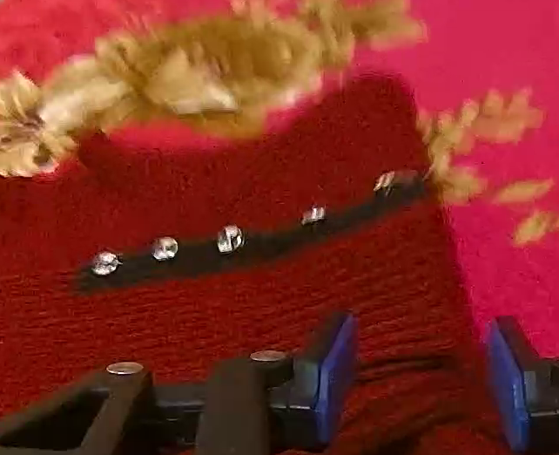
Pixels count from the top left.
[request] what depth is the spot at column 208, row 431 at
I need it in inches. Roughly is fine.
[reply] 3 in.
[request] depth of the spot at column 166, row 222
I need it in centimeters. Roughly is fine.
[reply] 32 cm.
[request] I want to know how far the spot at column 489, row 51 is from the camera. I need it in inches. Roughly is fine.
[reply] 15 in.
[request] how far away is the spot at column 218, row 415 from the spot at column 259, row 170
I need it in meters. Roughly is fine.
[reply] 0.23 m.
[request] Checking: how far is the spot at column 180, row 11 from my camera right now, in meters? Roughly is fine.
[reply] 0.59 m.
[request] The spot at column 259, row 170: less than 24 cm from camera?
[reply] Nope.
